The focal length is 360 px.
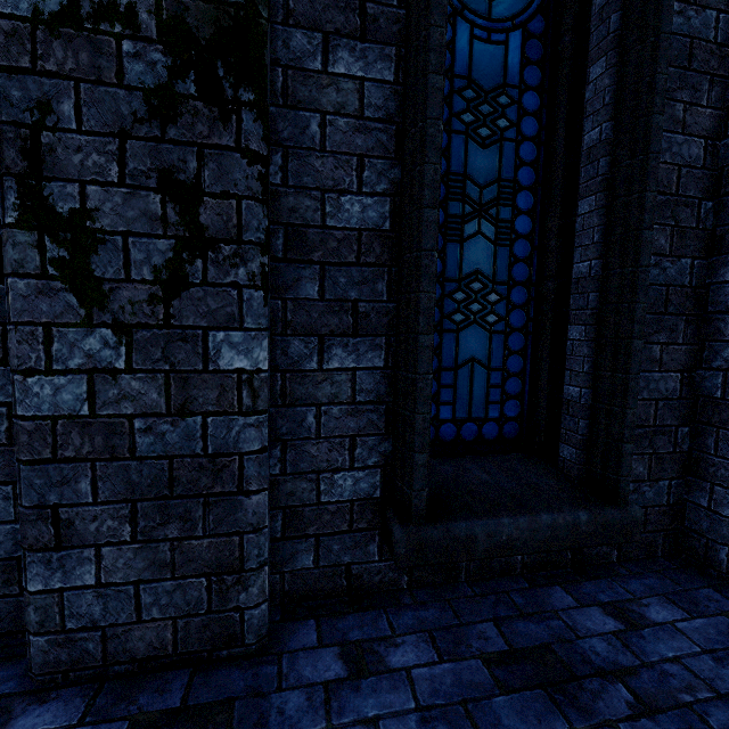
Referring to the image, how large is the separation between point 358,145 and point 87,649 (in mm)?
2676

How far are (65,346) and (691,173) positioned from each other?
3.61m

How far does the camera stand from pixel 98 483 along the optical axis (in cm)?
153

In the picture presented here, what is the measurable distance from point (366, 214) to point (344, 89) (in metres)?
0.62

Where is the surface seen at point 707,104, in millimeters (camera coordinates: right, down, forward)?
(2184, -1655, 2318)

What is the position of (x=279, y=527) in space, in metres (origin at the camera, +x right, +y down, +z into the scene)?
(-0.47, 0.90, 2.00)

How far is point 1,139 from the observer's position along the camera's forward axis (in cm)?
137

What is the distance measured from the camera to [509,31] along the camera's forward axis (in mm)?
2467

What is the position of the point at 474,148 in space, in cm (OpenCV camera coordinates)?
(75, -148, 249)

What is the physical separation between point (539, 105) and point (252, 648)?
3.72 metres

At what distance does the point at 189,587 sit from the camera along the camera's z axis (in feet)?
5.41

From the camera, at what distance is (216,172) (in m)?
1.52

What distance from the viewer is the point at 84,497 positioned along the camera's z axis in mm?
1527

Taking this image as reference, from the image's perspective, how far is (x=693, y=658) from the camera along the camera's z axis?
1767 millimetres

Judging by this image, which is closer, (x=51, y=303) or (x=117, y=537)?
(x=51, y=303)

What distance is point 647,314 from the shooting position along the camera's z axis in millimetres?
2373

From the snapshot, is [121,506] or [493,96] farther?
[493,96]

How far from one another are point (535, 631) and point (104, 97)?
3128 mm

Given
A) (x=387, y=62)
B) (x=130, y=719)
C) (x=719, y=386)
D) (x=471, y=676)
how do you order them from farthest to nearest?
(x=719, y=386), (x=387, y=62), (x=471, y=676), (x=130, y=719)

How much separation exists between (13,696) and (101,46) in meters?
2.63

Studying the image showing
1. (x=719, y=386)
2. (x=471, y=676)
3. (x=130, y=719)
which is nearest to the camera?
(x=130, y=719)

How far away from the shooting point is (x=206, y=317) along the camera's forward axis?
61.4 inches

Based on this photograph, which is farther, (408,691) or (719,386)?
(719,386)
